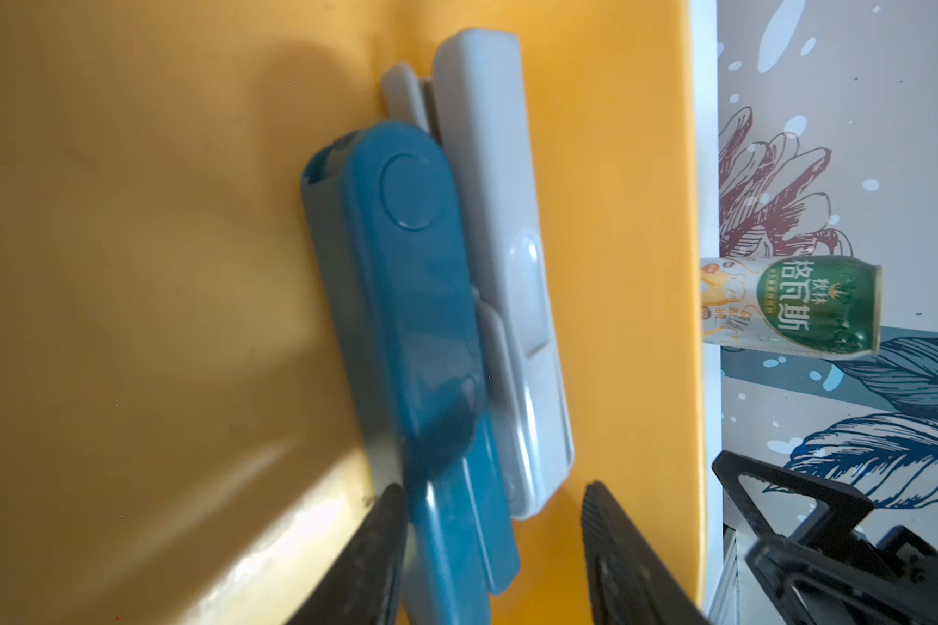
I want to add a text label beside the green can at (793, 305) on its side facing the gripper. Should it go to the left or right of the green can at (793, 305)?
left
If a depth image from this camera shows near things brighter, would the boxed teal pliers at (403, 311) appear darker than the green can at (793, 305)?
no
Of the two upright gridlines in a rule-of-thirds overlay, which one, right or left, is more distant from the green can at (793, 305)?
left
